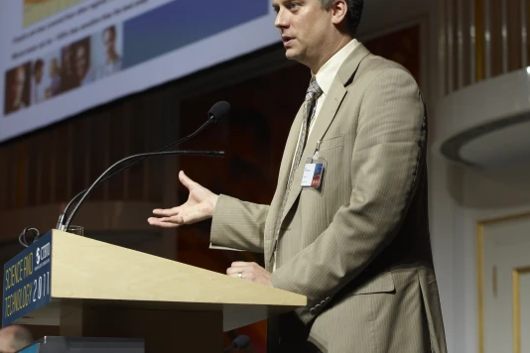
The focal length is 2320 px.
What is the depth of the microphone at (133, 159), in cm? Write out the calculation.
Opposite edges: (60, 213), (228, 113)
Physical size across the view ≈ 42.8 cm
Apparent size = √((228 − 60)² + (213 − 113)²) = 196 px
Distance from the camera = focal length × physical size / apparent size = 2320 × 42.8 / 196 = 506.6 cm
